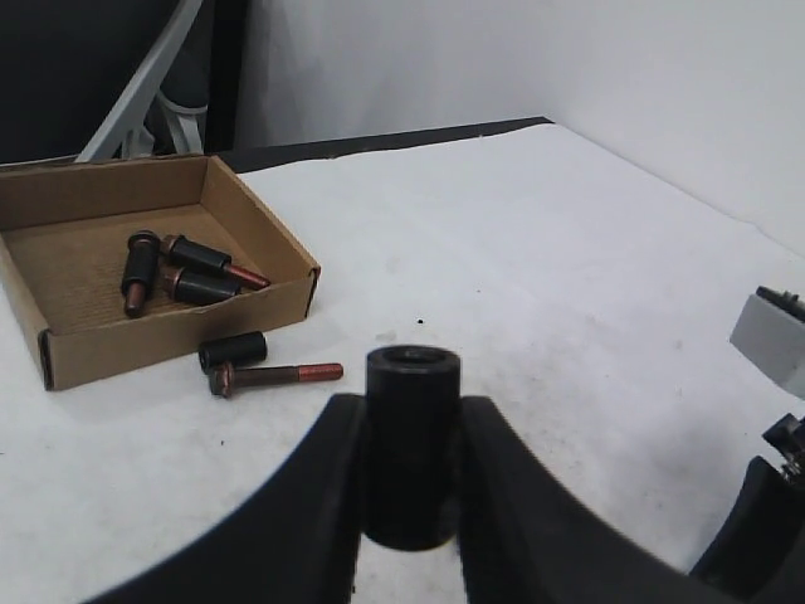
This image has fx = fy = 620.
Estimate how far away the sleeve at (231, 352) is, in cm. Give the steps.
Actual size ≈ 3.6 cm
Edges: (199, 359), (265, 345)
Apparent size = sqrt((265 - 199)^2 + (359 - 345)^2) = 67 px
Depth = focal length * actual size / apparent size = 620 * 3.6 / 67 = 33.3 cm
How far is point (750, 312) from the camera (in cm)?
24.2
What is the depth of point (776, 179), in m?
0.667
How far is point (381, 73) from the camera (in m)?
1.088
